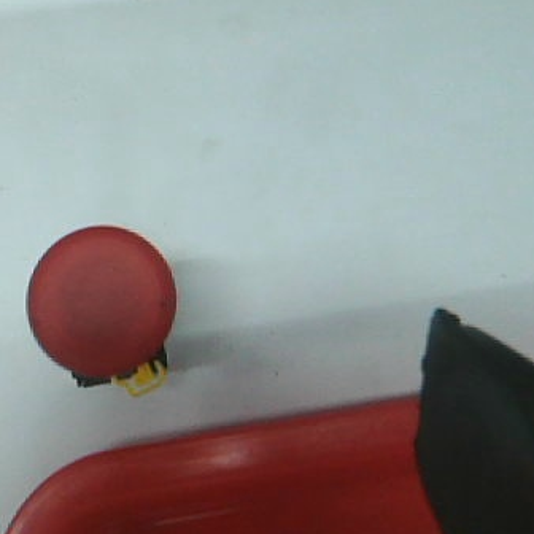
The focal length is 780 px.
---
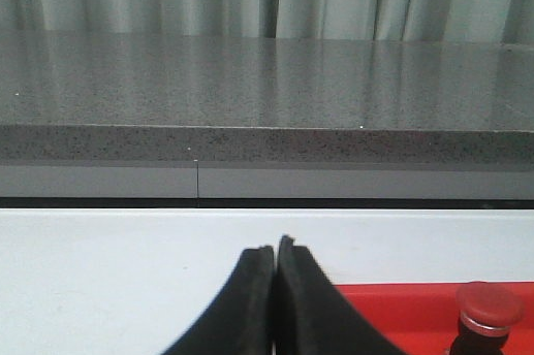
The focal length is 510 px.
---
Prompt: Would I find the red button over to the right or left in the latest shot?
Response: Right.

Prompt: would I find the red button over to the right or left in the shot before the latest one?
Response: Left.

